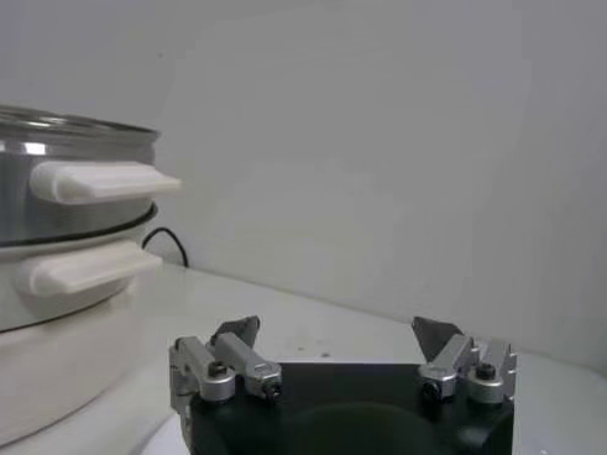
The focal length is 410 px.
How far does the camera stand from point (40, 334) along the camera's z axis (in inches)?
10.83

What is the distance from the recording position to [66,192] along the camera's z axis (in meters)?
0.239

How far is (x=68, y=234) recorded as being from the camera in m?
0.269

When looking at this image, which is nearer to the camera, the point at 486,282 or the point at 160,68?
the point at 486,282

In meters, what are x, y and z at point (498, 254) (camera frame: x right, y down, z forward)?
(0.251, 0.034, 0.516)

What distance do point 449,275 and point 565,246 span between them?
0.142m

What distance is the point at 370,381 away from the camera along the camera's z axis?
154 millimetres

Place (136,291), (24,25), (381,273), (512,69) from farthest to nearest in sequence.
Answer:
(24,25) → (381,273) → (512,69) → (136,291)

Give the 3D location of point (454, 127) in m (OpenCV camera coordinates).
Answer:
(0.190, -0.125, 0.508)

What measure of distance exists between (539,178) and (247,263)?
1.379ft

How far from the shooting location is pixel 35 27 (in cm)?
71.1

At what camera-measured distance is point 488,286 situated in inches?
20.74

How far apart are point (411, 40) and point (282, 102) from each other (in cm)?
18.9

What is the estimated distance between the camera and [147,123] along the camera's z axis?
0.665 meters

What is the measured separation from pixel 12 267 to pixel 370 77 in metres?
0.445

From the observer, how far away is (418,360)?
1.544 feet

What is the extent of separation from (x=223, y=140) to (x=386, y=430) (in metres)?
0.553

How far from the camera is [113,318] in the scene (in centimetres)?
33.2

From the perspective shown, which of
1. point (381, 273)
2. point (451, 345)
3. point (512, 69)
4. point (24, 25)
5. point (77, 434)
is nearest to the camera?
point (451, 345)

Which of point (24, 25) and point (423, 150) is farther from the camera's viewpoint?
point (24, 25)

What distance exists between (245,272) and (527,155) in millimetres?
425

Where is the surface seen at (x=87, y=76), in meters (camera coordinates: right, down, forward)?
(-0.358, -0.251, 0.691)

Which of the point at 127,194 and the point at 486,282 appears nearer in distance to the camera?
the point at 127,194
